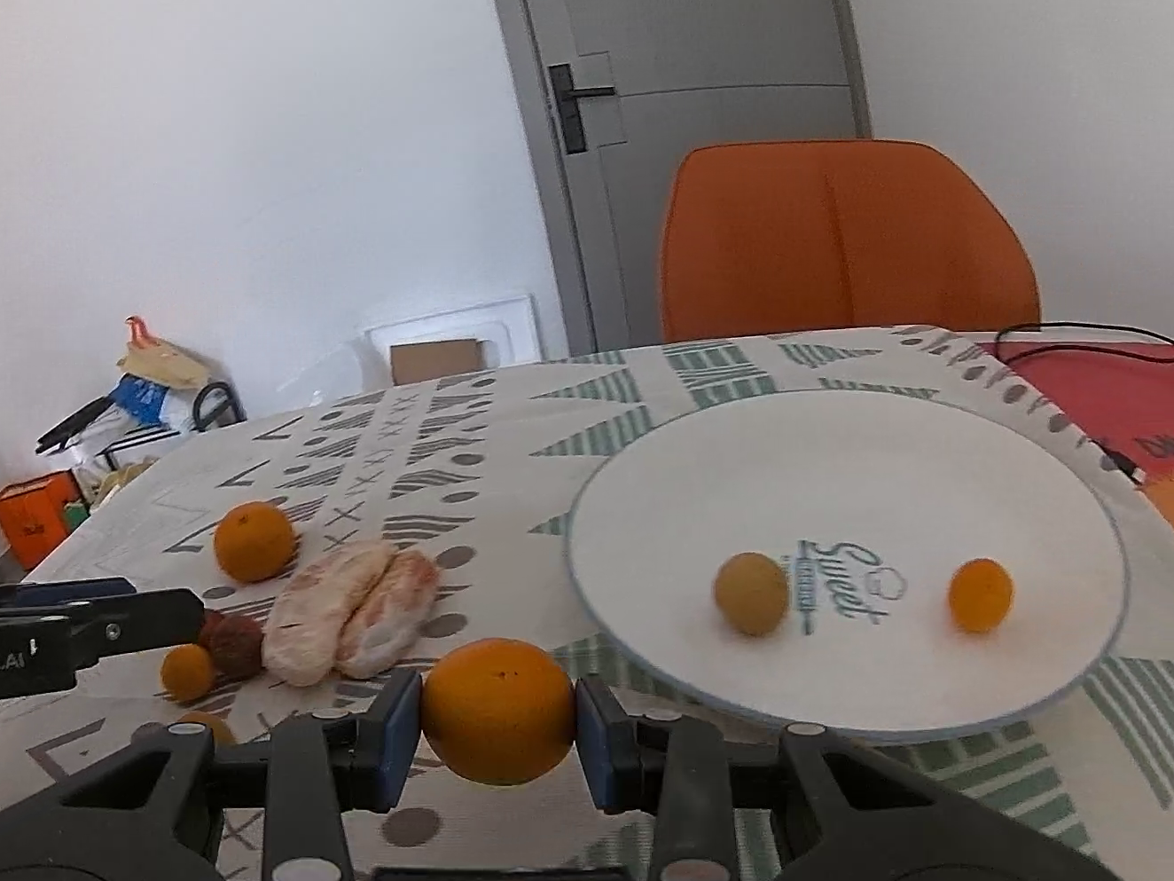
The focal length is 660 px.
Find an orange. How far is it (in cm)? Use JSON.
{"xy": [497, 711], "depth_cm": 12.1}
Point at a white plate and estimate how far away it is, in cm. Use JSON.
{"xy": [661, 509], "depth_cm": 26.0}
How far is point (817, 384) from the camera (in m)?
0.372
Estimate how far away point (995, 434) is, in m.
0.224
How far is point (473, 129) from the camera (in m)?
1.426
